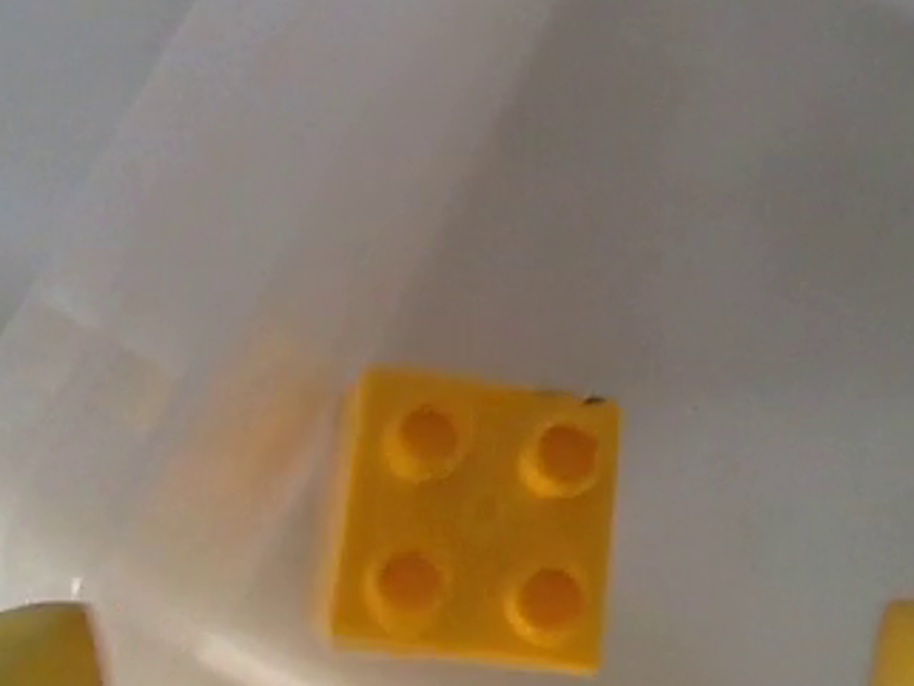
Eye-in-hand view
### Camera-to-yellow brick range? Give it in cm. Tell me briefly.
Maybe 14 cm.

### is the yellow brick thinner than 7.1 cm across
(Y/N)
Y

